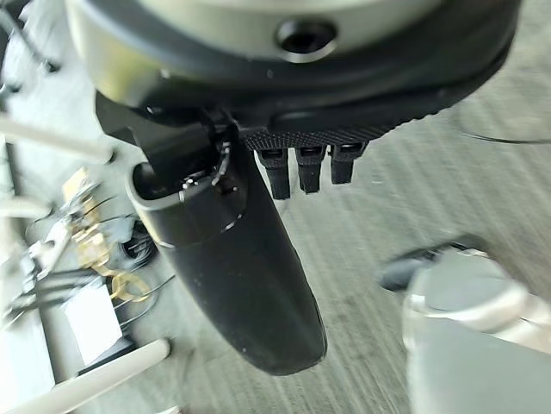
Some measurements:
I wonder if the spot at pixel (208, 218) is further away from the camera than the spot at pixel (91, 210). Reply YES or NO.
NO.
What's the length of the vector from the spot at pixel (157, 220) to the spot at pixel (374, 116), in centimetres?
~5.7 cm.
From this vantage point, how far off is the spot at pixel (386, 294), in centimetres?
~60.5 cm.
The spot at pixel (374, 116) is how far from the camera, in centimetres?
~5.8 cm.
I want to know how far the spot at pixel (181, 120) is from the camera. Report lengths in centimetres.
~5.6 cm.
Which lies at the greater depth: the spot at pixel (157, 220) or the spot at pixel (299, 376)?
The spot at pixel (299, 376).
